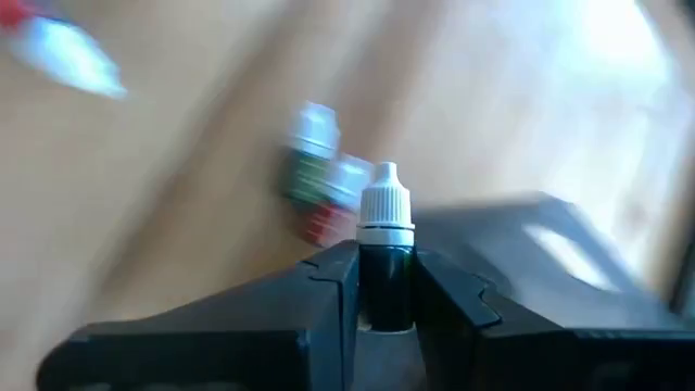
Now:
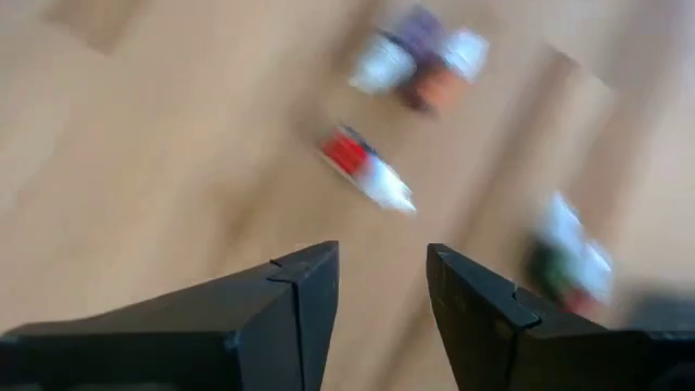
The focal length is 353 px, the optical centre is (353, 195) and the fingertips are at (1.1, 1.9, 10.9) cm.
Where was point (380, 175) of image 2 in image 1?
[52, 38]
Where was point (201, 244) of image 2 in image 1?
out of view
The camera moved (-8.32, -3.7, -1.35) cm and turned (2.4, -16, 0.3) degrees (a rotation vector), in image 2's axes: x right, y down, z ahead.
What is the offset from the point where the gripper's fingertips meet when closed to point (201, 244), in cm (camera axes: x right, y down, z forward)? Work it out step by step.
In image 1: out of view, so can't triangulate
Depth by eye ≈ 16.0 cm
Right of the camera = (x − centre x) × depth ÷ focal length = (201 − 353) × 16.0 ÷ 353 = -6.9 cm
Down from the camera = (y − centre y) × depth ÷ focal length = (244 − 195) × 16.0 ÷ 353 = 2.2 cm
From the fingertips = (right, down, depth) − fingertips = (-6.9, 2.2, 16.0) − (1.1, 1.9, 10.9) = (-8.0, 0.3, 5.1) cm
Would closing now pinch that exact spot? no
